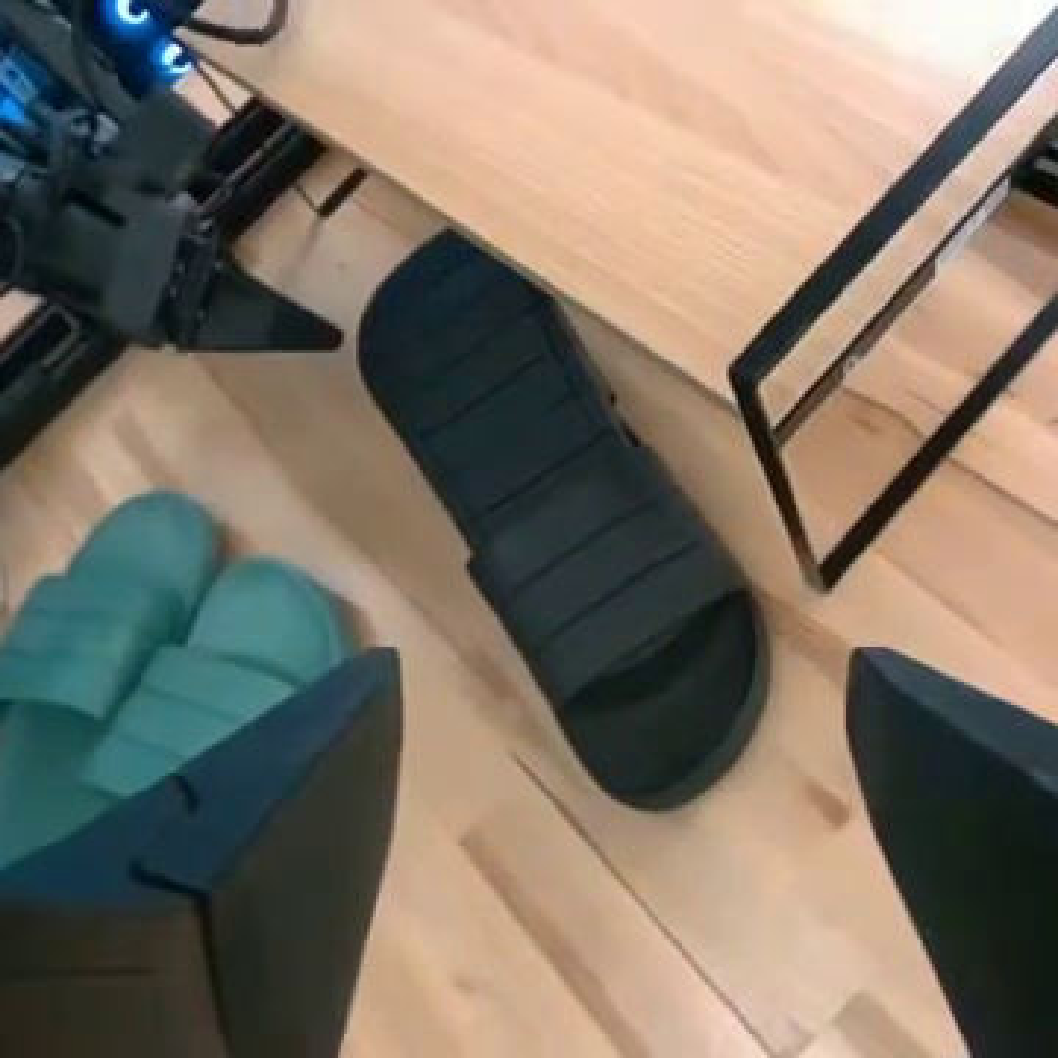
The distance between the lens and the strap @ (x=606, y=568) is 40.6 cm.
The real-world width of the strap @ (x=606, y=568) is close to 9.3 cm.
